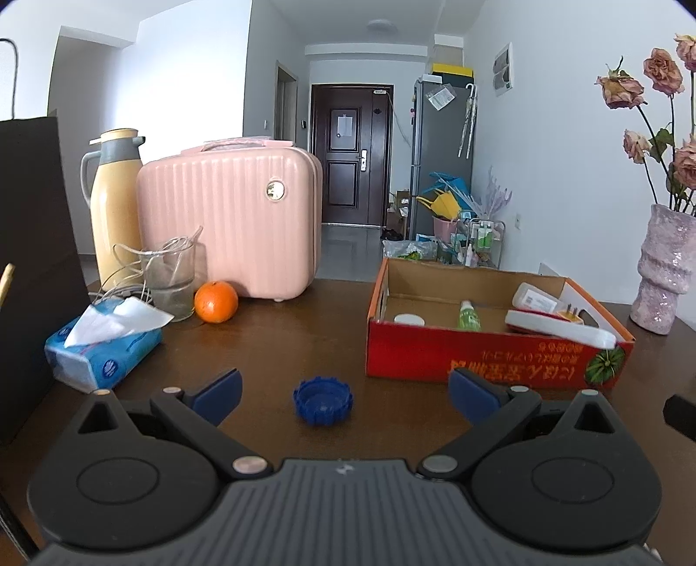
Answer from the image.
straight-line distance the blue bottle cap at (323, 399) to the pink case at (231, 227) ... 29 cm
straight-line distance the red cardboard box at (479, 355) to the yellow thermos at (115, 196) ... 60 cm
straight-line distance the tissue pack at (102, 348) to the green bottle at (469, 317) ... 43 cm
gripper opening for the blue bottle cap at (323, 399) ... 5 cm
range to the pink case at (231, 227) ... 44 cm
